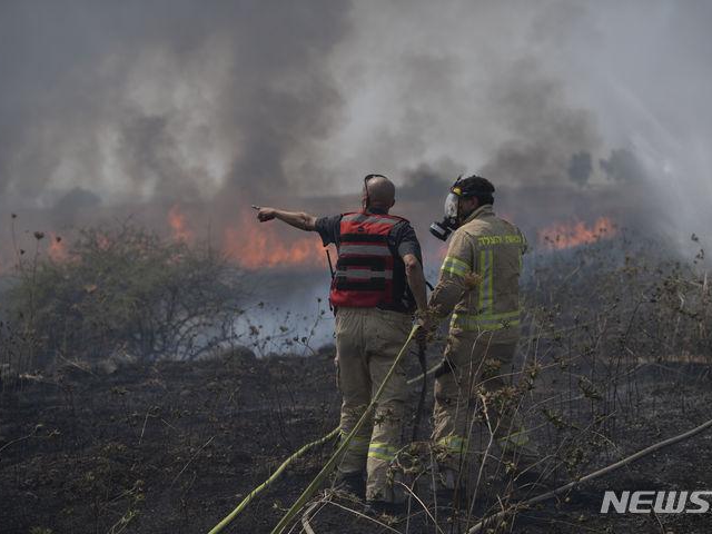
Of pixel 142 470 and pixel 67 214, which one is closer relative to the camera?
pixel 142 470

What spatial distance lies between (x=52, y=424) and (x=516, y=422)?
481 centimetres

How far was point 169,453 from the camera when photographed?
4.81 m

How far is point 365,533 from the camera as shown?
11.2 ft

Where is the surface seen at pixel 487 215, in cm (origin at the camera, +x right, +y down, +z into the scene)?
(106, -41, 429)

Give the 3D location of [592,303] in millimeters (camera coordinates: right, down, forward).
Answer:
(5130, 785, 11582)

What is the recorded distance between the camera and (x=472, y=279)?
286 cm

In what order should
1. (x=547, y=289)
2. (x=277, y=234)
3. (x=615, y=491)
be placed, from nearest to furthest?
(x=615, y=491)
(x=547, y=289)
(x=277, y=234)

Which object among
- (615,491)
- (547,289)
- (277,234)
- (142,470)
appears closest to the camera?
(615,491)

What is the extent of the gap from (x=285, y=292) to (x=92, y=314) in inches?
373

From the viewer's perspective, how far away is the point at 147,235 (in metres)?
11.6

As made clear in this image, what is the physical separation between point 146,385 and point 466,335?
5.04 metres

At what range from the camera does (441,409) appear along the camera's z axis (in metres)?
4.10

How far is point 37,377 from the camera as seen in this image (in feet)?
20.4

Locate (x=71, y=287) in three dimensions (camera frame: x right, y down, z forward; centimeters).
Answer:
(-551, 40, 1056)

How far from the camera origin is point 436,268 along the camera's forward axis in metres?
13.2

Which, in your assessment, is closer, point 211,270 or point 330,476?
point 330,476

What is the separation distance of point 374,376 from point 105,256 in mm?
8754

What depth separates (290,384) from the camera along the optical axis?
24.8 feet

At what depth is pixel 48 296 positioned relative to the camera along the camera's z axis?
10596 millimetres

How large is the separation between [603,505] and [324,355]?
5.84 m

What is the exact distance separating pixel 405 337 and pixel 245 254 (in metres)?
10.6

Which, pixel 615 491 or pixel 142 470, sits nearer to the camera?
pixel 615 491
